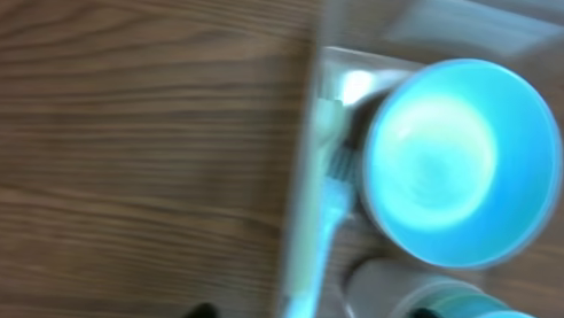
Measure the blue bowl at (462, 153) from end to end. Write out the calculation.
Actual size ≈ 12.1 cm
Edges: (461, 60), (461, 268)
Apparent size = 268 - 60 = 208 px
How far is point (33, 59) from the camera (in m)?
0.232
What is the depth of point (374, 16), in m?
0.260
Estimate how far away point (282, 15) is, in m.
0.254
